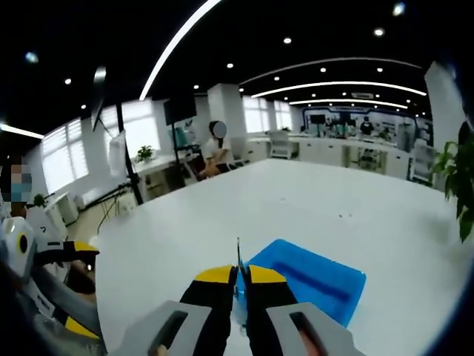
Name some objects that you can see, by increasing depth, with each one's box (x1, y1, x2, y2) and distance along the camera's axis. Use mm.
1. blue plastic tray: [236, 240, 366, 327], 174 mm
2. black monitor: [164, 95, 196, 125], 1619 mm
3. white desk: [133, 152, 190, 202], 2073 mm
4. white cabinet: [299, 142, 343, 166], 2294 mm
5. green potted plant: [137, 145, 153, 162], 2669 mm
6. white office chair: [269, 131, 293, 159], 2881 mm
7. white cabinet: [247, 142, 269, 162], 3352 mm
8. black monitor: [310, 114, 326, 125], 4520 mm

